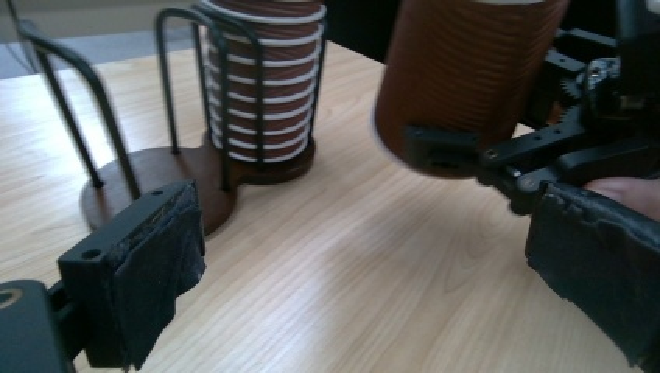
<question>Give a pixel on any cup, and its distance along the optical axis in millimetres.</question>
<answer>[469, 80], 164 mm</answer>
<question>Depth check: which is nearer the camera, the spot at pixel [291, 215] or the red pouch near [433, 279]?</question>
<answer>I don't see a red pouch.</answer>
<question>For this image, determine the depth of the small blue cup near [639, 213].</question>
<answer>I can't find the small blue cup in this picture.</answer>
